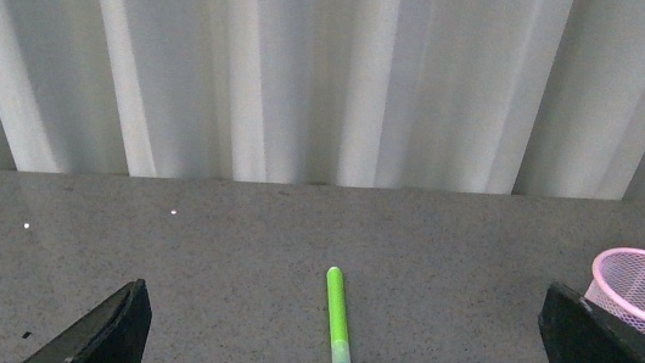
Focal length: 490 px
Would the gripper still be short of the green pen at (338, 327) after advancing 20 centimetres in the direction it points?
yes

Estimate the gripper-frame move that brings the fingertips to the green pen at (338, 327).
3.0 centimetres to the right, 25.0 centimetres down and 24.5 centimetres forward

